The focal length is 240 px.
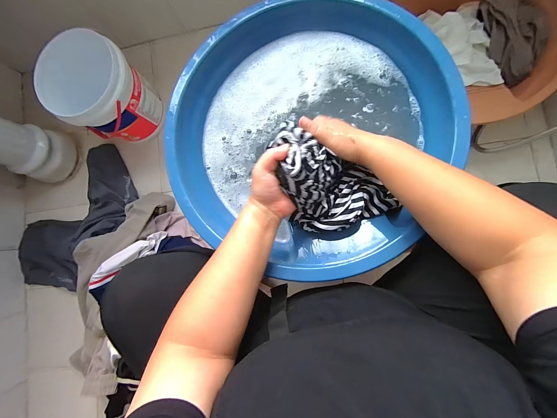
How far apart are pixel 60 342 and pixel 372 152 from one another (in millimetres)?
1410

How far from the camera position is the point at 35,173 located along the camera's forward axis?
89.3 cm

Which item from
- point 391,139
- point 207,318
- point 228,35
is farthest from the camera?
point 228,35

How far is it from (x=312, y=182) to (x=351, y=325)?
0.178m

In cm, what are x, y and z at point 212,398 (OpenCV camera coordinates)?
(-6.7, 19.1, 24.3)

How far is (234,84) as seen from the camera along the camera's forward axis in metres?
0.489

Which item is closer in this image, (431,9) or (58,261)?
(431,9)

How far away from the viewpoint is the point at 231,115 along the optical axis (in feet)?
1.614

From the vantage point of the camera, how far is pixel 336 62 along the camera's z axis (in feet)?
1.497

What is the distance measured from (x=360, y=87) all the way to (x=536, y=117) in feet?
2.310

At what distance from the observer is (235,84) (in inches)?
19.22

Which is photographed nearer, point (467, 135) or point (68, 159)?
point (467, 135)

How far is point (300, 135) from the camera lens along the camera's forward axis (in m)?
0.320

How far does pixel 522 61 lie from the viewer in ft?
2.116

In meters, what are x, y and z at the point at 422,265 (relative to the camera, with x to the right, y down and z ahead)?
(0.239, 0.093, 0.398)

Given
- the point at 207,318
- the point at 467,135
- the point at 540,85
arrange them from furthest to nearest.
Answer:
the point at 540,85 > the point at 467,135 > the point at 207,318

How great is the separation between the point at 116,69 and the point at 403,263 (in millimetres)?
875

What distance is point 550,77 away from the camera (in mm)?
613

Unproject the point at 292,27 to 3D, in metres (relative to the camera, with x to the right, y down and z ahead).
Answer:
(0.026, -0.350, 0.462)

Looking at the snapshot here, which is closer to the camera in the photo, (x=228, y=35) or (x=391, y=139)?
(x=391, y=139)

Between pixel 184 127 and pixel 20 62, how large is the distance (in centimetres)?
116.2

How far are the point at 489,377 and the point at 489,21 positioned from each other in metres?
0.890

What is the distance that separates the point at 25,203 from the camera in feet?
3.517
